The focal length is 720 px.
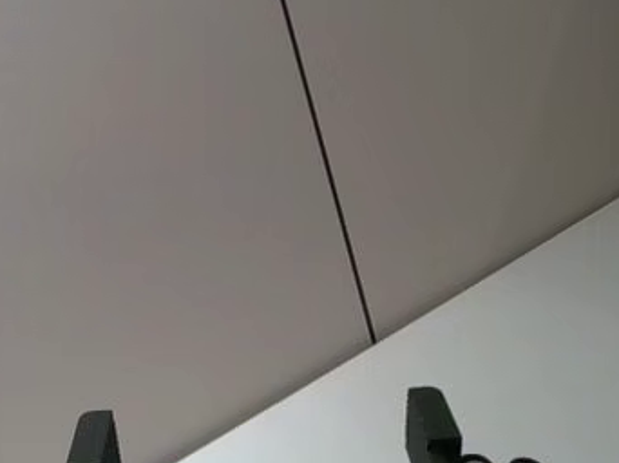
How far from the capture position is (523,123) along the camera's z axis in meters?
0.665

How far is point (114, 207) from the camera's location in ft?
1.558

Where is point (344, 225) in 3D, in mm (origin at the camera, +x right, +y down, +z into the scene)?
(27, -6, 583)

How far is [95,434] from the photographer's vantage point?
0.551 feet

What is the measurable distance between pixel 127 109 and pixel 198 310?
156 mm

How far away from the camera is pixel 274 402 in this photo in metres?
0.578

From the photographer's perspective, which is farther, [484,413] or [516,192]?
[516,192]

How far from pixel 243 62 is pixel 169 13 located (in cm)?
6.5

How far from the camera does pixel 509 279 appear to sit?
657 mm

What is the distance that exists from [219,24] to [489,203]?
0.307 meters

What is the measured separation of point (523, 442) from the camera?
1.567 feet

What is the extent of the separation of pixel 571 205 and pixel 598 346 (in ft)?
0.695

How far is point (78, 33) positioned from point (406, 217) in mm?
310

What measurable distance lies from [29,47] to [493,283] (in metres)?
0.438

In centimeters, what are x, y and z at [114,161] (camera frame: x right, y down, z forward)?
(-13.1, -4.7, 46.8)

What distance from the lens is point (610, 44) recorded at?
704 mm

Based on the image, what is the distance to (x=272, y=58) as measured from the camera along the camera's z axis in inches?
20.37

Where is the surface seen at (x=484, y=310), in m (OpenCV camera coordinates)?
(0.145, 0.065, 0.621)

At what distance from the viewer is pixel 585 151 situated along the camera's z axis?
28.24 inches

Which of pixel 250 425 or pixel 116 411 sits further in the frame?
pixel 250 425

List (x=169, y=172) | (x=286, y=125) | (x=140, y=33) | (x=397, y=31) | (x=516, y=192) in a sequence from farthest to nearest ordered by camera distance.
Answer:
(x=516, y=192), (x=397, y=31), (x=286, y=125), (x=169, y=172), (x=140, y=33)

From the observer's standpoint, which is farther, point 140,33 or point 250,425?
point 250,425

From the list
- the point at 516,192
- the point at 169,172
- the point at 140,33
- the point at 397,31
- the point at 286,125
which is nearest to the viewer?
the point at 140,33
